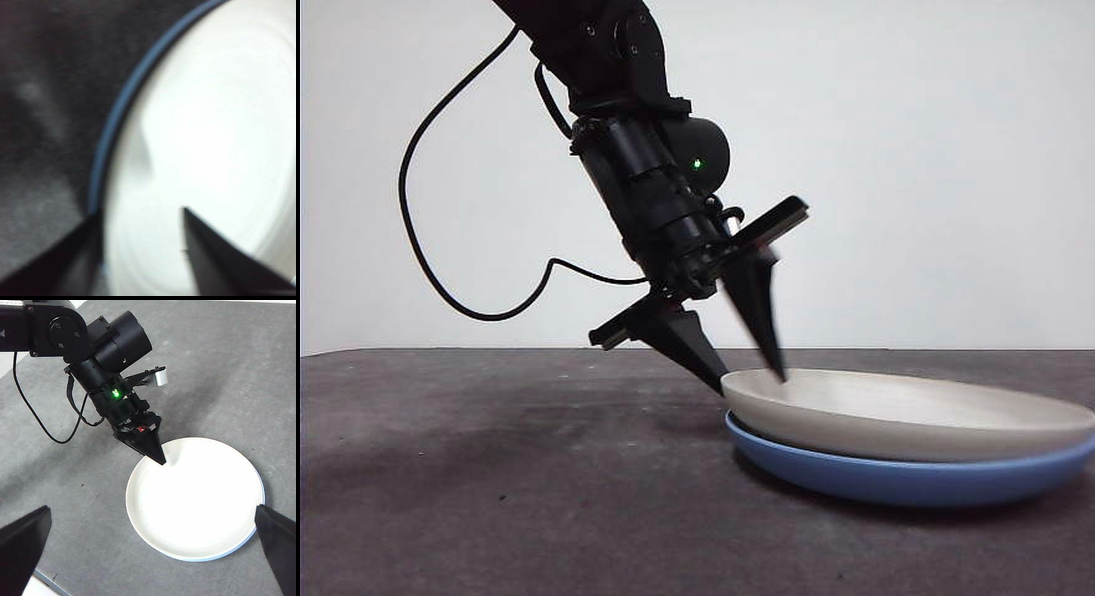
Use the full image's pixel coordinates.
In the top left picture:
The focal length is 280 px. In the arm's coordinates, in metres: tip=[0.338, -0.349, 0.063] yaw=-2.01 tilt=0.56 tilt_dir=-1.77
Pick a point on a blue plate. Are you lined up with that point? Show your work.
Blue plate: at (121, 118)
Spot straight below the gripper: (124, 199)
Error right in the image ≈ 0.002 m
Error up in the image ≈ 0.040 m
Image right, in the arm's axes = (cos(yaw), sin(yaw)) = (cos(-2.01), sin(-2.01)) = (-0.425, -0.905)
Image up, in the arm's axes = (-sin(yaw), cos(yaw)) = (0.905, -0.425)
Move = error right × image right + error up × image up = 0.002 × (-0.425, -0.905) + 0.040 × (0.905, -0.425) = (0.035, -0.019) m
New position = tip + move = (0.338, -0.349) + (0.035, -0.019) = (0.373, -0.368) m
Distance to move = √(0.035² + (-0.019)²) = 0.040 m
Lined up (within 0.02 m)? 0.040 ≥ 0.02, so no
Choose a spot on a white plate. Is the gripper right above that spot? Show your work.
White plate: at (232, 142)
Spot straight below the gripper: (124, 199)
Error right in the image ≈ 0.073 m
Error up in the image ≈ 0.020 m
Image right, in the arm's axes = (cos(yaw), sin(yaw)) = (cos(-2.01), sin(-2.01)) = (-0.425, -0.905)
Image up, in the arm's axes = (-sin(yaw), cos(yaw)) = (0.905, -0.425)
Move = error right × image right + error up × image up = 0.073 × (-0.425, -0.905) + 0.020 × (0.905, -0.425) = (-0.013, -0.075) m
New position = tip + move = (0.338, -0.349) + (-0.013, -0.075) = (0.325, -0.424) m
Distance to move = √((-0.013)² + (-0.075)²) = 0.076 m
Lined up (within 0.02 m)? 0.076 ≥ 0.02, so no
